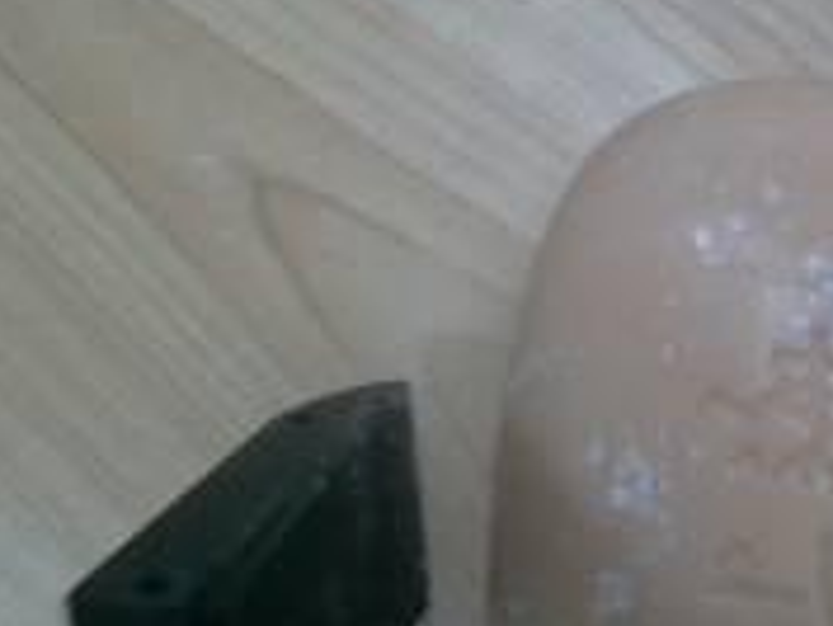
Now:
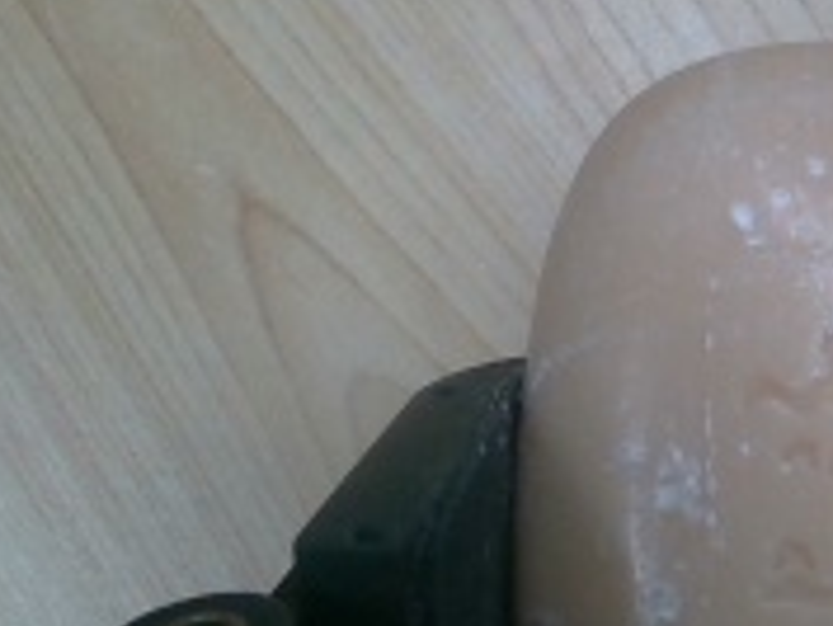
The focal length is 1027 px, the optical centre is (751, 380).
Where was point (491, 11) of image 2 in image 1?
out of view
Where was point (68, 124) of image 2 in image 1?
[42, 151]
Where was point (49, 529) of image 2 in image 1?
hidden
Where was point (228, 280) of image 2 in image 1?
[257, 272]
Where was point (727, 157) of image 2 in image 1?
moved
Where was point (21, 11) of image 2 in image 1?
out of view
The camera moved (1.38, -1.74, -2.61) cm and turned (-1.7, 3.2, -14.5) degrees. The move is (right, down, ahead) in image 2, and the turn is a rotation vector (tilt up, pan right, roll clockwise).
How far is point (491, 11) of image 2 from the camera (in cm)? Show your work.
Match in image 1: out of view, so can't triangulate
Estimated depth ≈ 15.4 cm
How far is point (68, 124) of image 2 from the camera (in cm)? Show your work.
Match in image 1: (42, 151)
Lens distortion: small
With the camera's turn undone = (42, 151) rotated by (1.7, -3.2, 14.5) degrees = (36, -78)
Shift in y = -78 - 124 = -202 px
Pixels from centre = -78 - 380 = -458 px
Depth = (focal length · move down - pixels from centre · move ahead) / shift = (1027 · (-1.74) - (-458) · (-2.61)) / (-202) = (-1786.98 - 1195.38) / (-202) = -2982.36 / (-202) = 14.8 cm
